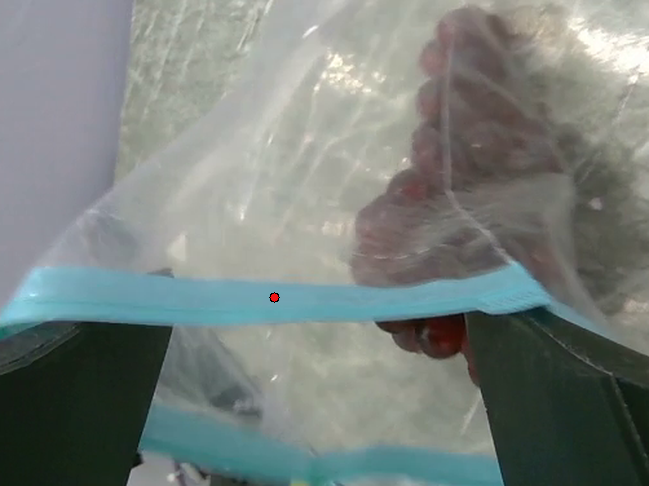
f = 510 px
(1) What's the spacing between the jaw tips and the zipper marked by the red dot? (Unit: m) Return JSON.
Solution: {"result_m": 0.036}
